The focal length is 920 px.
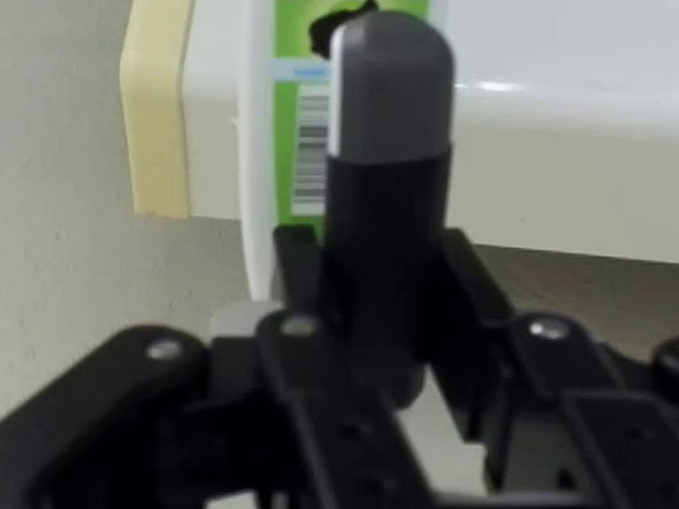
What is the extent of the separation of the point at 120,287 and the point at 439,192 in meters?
0.373

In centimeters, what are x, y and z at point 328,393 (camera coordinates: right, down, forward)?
(-0.2, 1.6, 10.7)

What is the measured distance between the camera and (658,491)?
9.5 cm

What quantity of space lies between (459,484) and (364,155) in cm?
34.4

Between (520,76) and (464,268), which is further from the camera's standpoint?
(520,76)

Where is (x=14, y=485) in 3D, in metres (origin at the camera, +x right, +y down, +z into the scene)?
(-0.033, 0.024, 0.092)

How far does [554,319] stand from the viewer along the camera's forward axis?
136 mm

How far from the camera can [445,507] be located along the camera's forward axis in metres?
0.098

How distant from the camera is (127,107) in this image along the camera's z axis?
1.004 ft

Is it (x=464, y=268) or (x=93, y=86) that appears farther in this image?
(x=93, y=86)

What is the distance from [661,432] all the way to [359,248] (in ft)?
0.198

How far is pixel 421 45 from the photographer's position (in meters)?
0.143

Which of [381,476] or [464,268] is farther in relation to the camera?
[464,268]

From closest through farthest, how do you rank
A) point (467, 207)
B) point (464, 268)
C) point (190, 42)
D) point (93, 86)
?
point (464, 268) → point (190, 42) → point (467, 207) → point (93, 86)

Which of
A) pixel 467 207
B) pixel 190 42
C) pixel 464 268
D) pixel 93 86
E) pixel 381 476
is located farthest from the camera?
pixel 93 86

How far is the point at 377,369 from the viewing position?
0.164 m

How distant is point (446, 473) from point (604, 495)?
382 millimetres

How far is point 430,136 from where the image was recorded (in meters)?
0.148

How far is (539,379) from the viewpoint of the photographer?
0.122 metres

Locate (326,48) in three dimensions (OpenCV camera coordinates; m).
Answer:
(-0.002, -0.037, 0.166)

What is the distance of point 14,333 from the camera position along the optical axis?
479mm

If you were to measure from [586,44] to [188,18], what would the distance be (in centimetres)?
13.2

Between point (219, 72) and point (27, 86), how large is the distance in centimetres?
32.8
